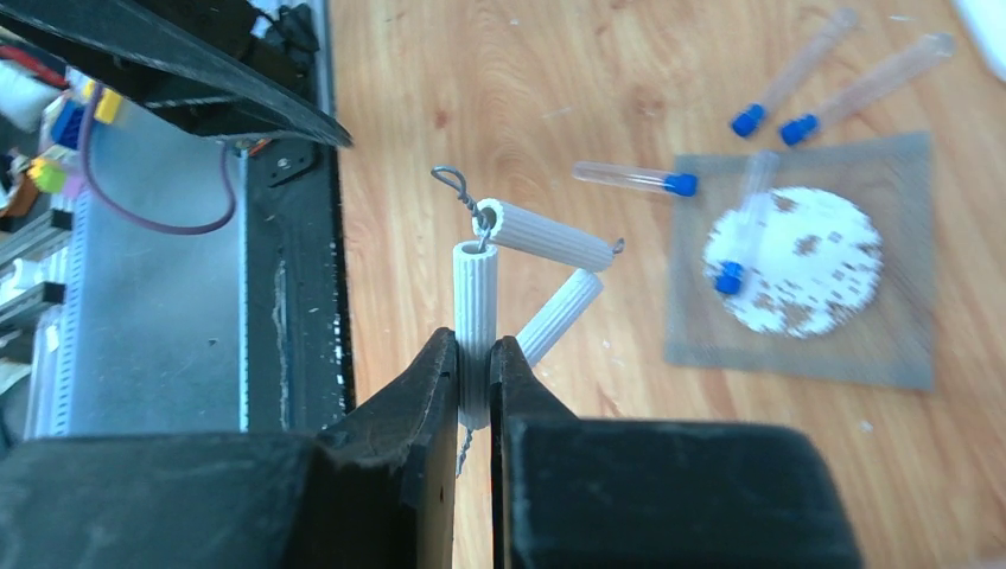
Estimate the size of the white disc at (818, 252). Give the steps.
Actual size ≈ 7.8 cm
Opposite edges: (782, 333), (843, 198)
Size in pixels = sqrt((843 - 782)^2 + (333 - 198)^2) = 148 px
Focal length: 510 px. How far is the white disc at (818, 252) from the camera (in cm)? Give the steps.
Depth = focal length * actual size / size in pixels = 510 * 7.8 / 148 = 26.9 cm
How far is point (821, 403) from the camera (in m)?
0.257
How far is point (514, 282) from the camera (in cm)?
35.8
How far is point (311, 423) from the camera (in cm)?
42.6
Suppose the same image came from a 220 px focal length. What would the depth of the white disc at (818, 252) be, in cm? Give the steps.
Depth = focal length * actual size / size in pixels = 220 * 7.8 / 148 = 11.6 cm
